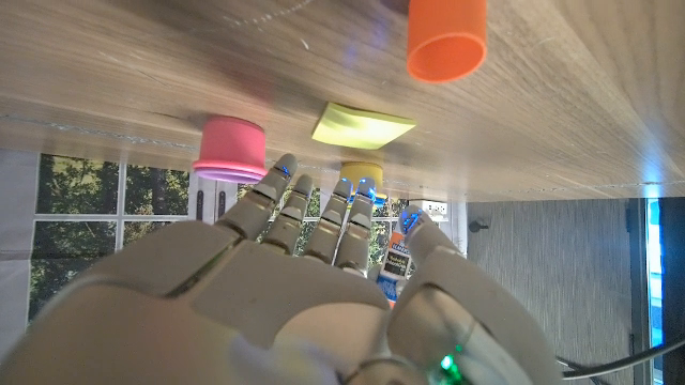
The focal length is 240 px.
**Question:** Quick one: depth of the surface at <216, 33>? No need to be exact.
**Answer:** In camera coordinates, the surface at <216, 33> has a depth of 117 mm.

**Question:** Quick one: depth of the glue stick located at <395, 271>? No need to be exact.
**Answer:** In camera coordinates, the glue stick located at <395, 271> has a depth of 236 mm.

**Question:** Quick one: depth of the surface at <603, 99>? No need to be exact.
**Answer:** In camera coordinates, the surface at <603, 99> has a depth of 153 mm.

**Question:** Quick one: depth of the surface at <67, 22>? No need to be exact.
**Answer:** In camera coordinates, the surface at <67, 22> has a depth of 115 mm.

